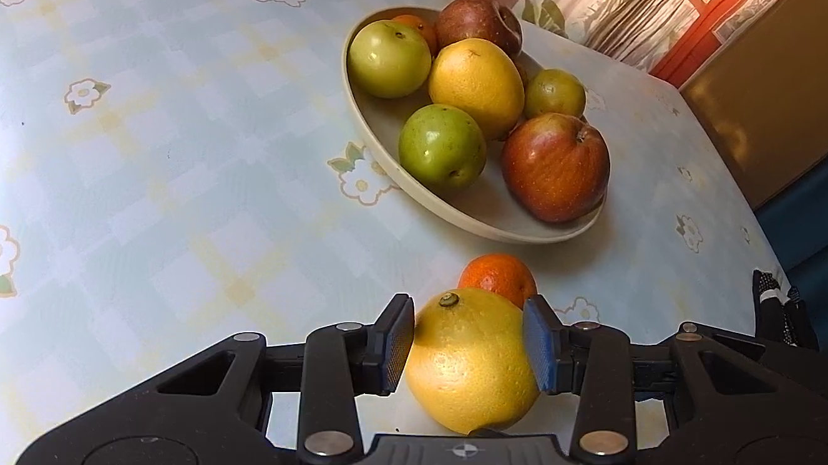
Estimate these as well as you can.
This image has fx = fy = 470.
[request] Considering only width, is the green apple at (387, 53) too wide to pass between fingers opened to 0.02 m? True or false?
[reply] true
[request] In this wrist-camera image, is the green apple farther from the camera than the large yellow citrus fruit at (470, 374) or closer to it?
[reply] farther
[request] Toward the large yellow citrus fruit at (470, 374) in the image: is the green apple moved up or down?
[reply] down
